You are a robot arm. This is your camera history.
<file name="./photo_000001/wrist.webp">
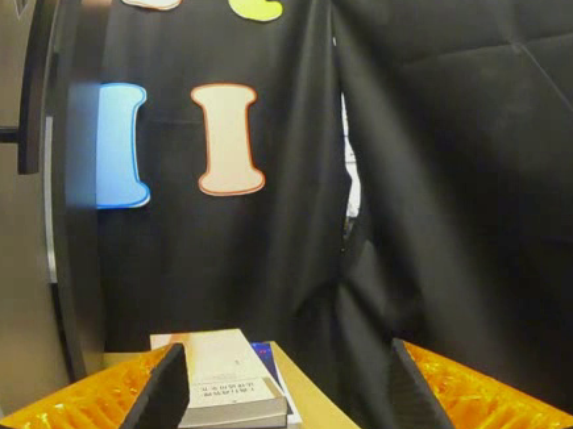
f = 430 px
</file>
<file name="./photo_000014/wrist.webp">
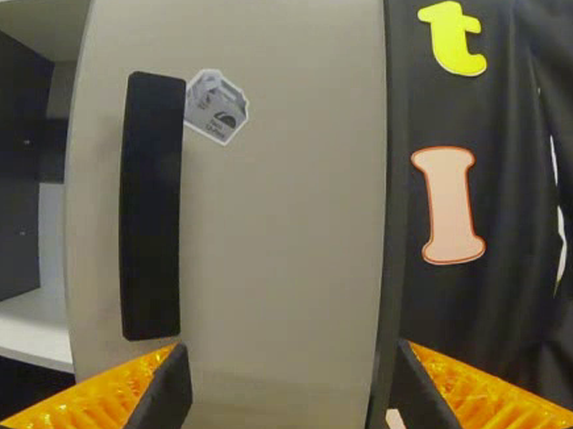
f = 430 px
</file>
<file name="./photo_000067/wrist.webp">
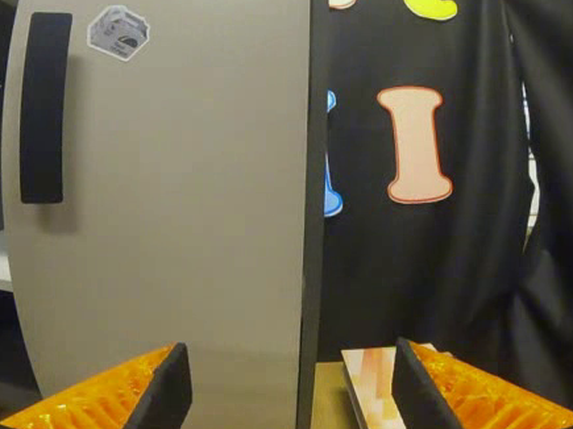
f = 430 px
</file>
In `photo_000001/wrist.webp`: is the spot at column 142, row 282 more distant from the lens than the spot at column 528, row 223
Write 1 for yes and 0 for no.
1
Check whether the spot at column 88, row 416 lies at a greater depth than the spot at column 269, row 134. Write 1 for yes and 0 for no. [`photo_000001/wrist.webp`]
0
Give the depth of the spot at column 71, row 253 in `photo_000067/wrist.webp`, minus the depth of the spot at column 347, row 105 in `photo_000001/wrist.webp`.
-768 mm.
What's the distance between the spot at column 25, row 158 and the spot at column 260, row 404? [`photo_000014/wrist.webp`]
About 561 mm.
